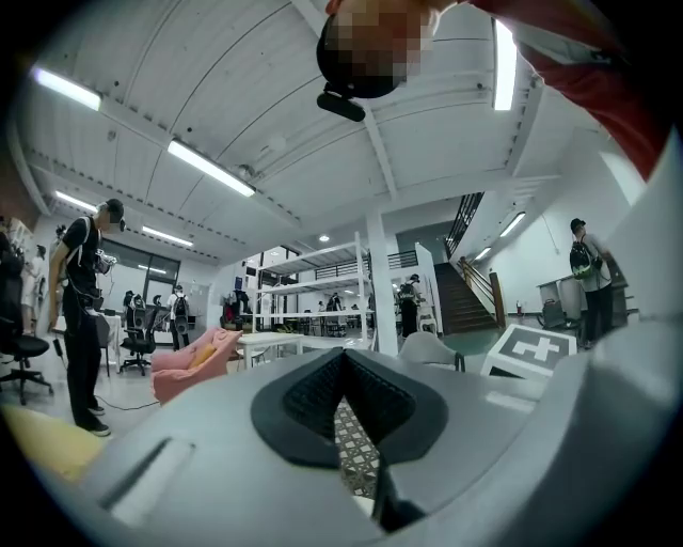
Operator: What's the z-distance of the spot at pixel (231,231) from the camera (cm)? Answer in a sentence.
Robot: The camera is separated from the spot at pixel (231,231) by 324 cm.
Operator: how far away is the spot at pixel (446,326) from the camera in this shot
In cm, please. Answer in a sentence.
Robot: Seen from the camera, the spot at pixel (446,326) lies at a depth of 401 cm.
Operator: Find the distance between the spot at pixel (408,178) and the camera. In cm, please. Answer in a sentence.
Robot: The spot at pixel (408,178) is at a depth of 214 cm.
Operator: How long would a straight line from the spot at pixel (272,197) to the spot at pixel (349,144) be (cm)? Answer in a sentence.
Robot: Taking depth into account, the spot at pixel (272,197) and the spot at pixel (349,144) are 148 cm apart.
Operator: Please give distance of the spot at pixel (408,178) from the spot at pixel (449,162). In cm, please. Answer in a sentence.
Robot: Measured point to point, the spot at pixel (408,178) and the spot at pixel (449,162) are 66 cm apart.
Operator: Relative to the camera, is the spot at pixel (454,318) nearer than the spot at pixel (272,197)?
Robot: No.
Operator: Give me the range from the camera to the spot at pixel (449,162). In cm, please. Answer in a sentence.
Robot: The spot at pixel (449,162) is at a depth of 174 cm.
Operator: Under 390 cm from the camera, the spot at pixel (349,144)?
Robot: Yes.
